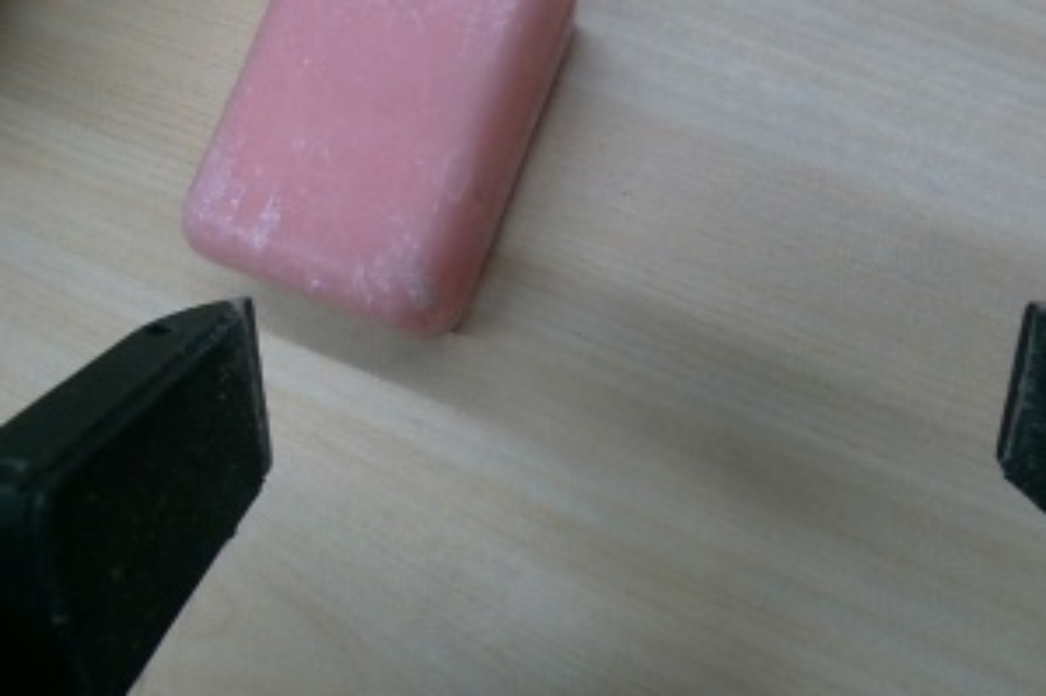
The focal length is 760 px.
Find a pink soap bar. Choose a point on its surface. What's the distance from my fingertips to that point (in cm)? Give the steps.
Where the fingertips would meet: at (625, 320), depth ≈ 11.2 cm
Pink soap bar: at (351, 183), depth ≈ 13.3 cm
Ahead = object depth - fingertip depth = 13.3 - 11.2 = 2.1 cm
Right of the fingertips ≈ -4.6 cm
Down from the fingertips ≈ -2.3 cm
Distance = √(ahead² + right² + down²) = √(2.1² + (-4.6)² + (-2.3)²) = 5.6 cm
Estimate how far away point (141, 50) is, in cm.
17.7
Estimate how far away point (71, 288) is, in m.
0.171
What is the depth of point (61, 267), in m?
0.172
